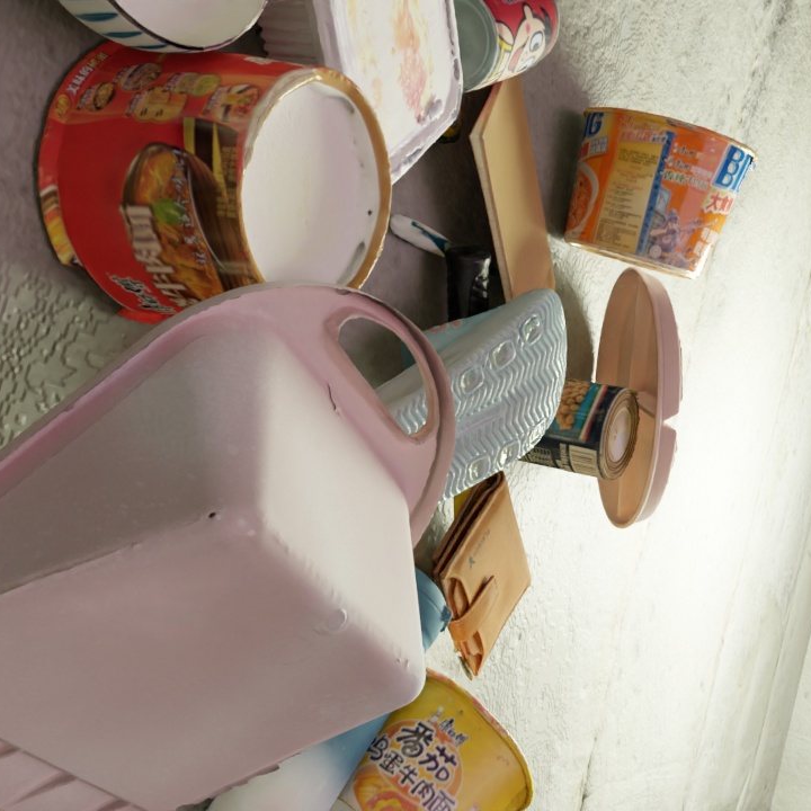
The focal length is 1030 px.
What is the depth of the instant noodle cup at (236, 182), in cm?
48.0
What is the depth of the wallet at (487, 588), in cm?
77.7
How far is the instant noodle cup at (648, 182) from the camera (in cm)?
87.7
